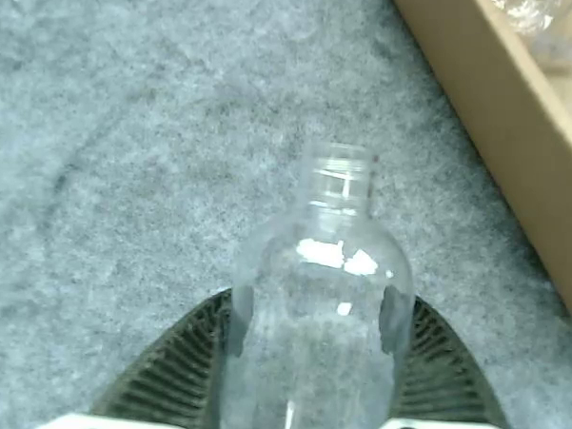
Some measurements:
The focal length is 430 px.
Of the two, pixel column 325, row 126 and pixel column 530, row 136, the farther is pixel column 325, row 126.
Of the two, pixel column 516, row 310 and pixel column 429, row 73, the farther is pixel column 429, row 73.
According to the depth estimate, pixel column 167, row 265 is 0.145 m from the camera.
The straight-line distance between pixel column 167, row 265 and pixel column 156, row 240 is 0.010 m.
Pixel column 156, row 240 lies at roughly 0.148 m from the camera.
